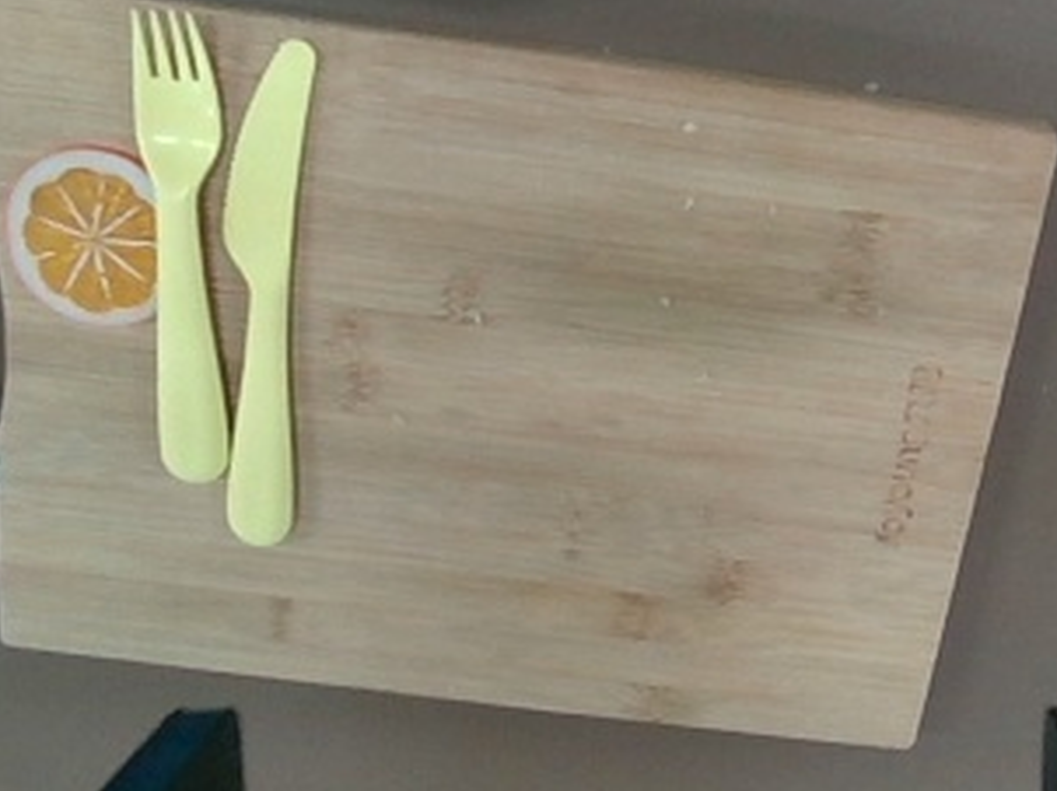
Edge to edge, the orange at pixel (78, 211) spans 4.5 cm.
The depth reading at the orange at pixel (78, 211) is 41.7 cm.
